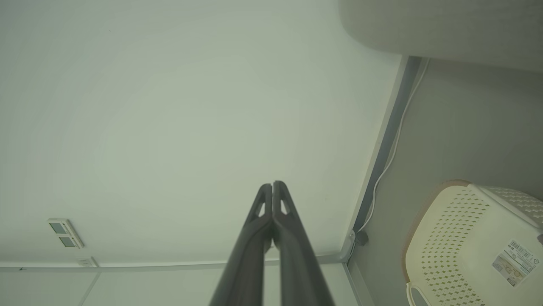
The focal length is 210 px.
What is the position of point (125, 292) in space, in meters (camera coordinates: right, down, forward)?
(-0.655, 0.562, 0.924)

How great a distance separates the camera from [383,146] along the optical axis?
0.794 metres

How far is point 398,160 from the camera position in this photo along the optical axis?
0.749 metres

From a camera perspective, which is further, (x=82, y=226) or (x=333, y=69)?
(x=82, y=226)

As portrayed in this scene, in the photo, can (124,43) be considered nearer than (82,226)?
Yes

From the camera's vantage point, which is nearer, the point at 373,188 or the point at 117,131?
the point at 117,131

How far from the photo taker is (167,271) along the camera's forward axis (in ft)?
3.294

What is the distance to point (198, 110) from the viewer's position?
66.8 centimetres

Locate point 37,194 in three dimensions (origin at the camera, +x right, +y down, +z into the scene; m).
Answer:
(-0.866, 0.092, 0.739)

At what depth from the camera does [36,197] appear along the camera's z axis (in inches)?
29.32

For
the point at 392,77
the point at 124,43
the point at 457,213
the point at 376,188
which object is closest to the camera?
the point at 457,213

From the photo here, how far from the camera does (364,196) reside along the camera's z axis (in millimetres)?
893

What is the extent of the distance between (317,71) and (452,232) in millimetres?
564

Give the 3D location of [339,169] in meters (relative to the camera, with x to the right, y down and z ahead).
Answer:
(0.280, 0.000, 0.831)

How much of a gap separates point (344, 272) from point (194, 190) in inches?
33.88

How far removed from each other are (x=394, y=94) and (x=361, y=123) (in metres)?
0.141

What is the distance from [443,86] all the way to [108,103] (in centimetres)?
98.2

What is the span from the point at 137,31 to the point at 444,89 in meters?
0.860

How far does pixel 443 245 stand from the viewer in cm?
47.4

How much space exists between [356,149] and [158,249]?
944 millimetres

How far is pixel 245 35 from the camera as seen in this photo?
58.9cm

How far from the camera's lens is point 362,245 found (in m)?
0.964

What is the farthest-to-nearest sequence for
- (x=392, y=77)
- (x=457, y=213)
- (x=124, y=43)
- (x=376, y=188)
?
1. (x=376, y=188)
2. (x=392, y=77)
3. (x=124, y=43)
4. (x=457, y=213)
